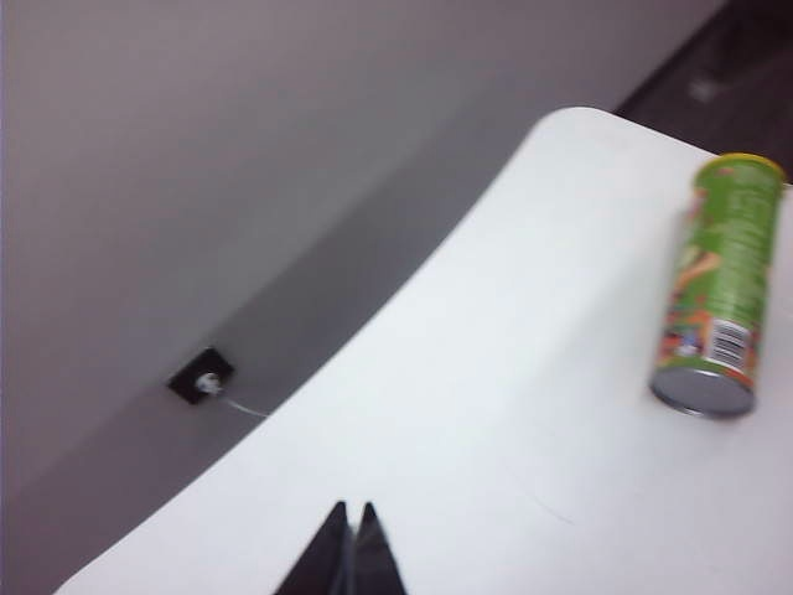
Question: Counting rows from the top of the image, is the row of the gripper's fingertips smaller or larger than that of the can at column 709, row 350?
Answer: The row number is larger for the gripper's fingertips.

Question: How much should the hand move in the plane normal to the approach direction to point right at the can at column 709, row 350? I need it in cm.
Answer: Shift 21.1 centimetres right and 13.6 centimetres down.

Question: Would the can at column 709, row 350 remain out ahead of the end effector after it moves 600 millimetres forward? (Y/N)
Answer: N

